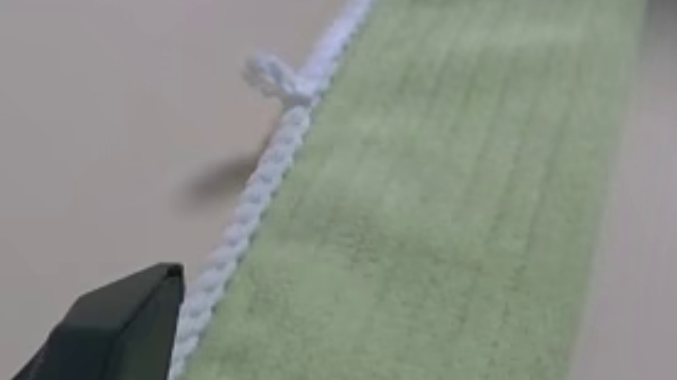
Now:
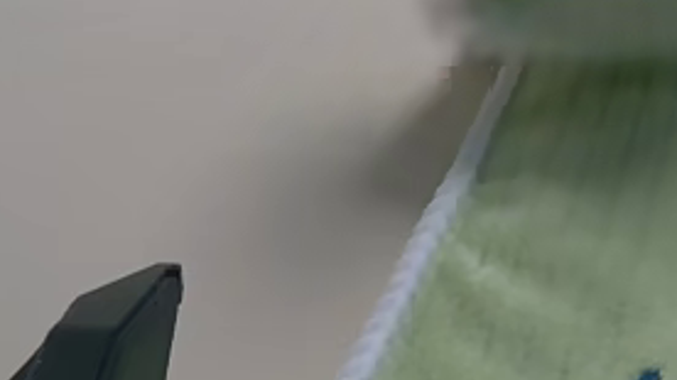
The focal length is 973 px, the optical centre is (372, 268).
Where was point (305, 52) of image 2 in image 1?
out of view
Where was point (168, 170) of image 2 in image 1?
[81, 87]
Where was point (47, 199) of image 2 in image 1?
out of view
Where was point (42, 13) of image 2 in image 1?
out of view
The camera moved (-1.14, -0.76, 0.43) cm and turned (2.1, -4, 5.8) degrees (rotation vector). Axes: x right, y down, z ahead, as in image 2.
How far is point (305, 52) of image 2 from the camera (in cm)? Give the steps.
Same point in image 1: out of view, so can't triangulate
Depth ≈ 41.1 cm
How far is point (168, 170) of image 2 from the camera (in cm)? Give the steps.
Same point in image 1: (81, 87)
Lens distortion: small
With the camera's turn undone = (81, 87) rotated by (-2.1, 4, -5.8) degrees = (140, 153)
Disparity in x = 140 − 168 = -28 px
Pixels from centre = 140 − 372 = -232 px
Depth = (focal length × move right − pixels from centre × move ahead) ÷ disparity = (973 × (-1.14) − (-232) × 0.43) ÷ (-28) = (-1109.22 − (-99.76)) ÷ (-28) = -1009.46 ÷ (-28) = 36.1 cm
